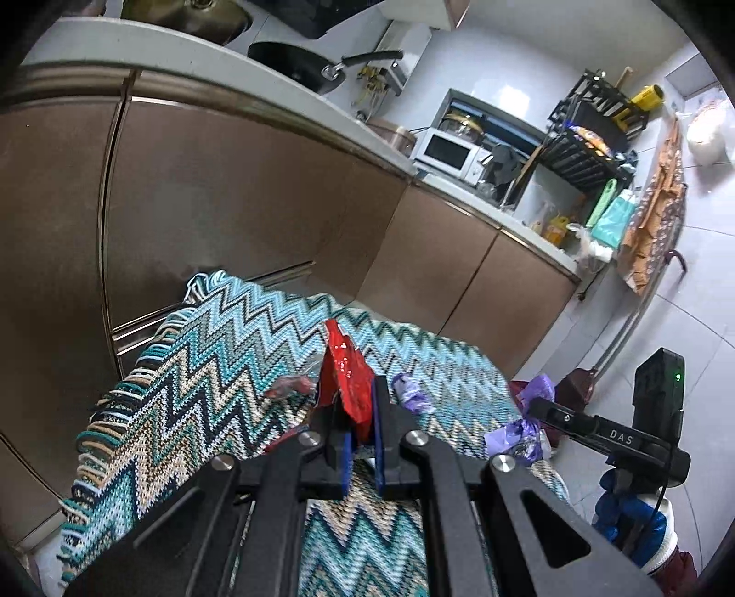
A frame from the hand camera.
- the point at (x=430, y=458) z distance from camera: 2.7 inches
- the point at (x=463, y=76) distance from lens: 50.5 inches
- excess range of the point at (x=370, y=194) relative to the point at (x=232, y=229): 17.6 inches
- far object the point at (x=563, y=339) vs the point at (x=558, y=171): The point at (x=558, y=171)
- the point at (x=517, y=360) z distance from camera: 48.0 inches
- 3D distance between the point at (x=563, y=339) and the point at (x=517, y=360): 11.9 inches
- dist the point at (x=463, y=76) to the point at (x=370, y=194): 53.5 inches
